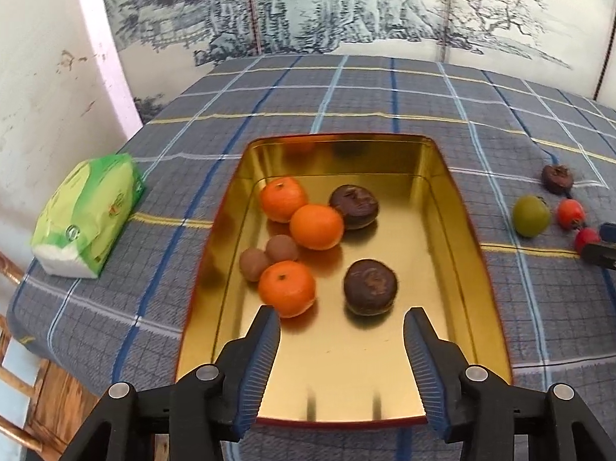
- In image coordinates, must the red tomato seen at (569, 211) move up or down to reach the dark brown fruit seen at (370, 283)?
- Down
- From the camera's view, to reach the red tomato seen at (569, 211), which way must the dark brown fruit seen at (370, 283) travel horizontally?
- Right
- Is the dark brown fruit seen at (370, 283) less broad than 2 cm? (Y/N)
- N
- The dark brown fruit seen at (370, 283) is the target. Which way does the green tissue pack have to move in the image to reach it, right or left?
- Right
